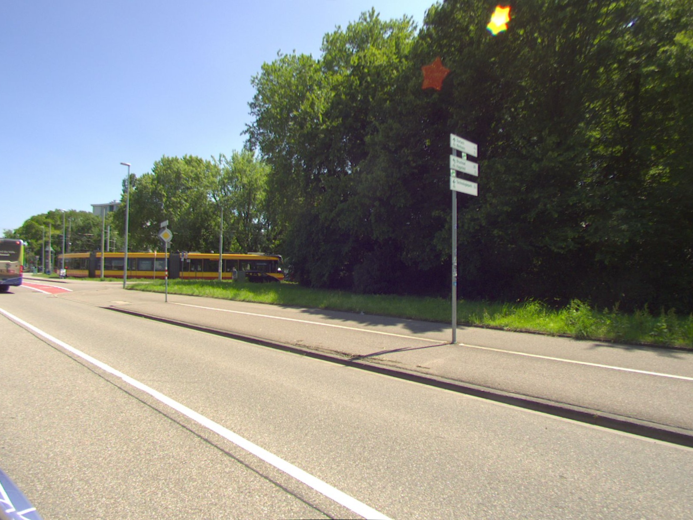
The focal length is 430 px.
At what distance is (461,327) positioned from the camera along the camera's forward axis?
10.4 meters

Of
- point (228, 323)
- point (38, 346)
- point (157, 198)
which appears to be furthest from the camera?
point (157, 198)

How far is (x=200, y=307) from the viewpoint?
16356 mm

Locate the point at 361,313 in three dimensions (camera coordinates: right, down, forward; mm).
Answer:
(428, 1581, 13079)

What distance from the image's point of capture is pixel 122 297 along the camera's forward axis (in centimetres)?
2311

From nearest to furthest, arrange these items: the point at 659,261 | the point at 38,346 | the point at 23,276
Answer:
the point at 38,346 → the point at 659,261 → the point at 23,276

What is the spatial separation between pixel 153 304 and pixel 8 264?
12.7m

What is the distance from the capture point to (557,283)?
18.7 meters

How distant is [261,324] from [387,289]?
13720 millimetres

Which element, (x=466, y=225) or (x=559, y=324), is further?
(x=466, y=225)

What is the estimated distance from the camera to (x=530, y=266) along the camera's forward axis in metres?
23.1

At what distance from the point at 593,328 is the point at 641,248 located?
8.66 metres

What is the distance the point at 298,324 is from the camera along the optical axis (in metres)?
11.3

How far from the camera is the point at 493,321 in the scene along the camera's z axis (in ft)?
34.0

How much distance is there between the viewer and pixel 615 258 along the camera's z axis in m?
14.2

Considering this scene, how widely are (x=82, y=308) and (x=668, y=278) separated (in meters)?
21.8

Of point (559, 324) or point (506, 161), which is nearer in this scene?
point (559, 324)

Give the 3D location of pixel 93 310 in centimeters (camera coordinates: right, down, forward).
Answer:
(-977, 192, 1643)

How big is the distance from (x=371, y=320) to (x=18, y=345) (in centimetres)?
786

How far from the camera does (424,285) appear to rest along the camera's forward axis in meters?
27.0

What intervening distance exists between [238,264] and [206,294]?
3168 centimetres

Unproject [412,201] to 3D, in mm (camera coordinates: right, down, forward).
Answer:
(2999, -2584, 19682)
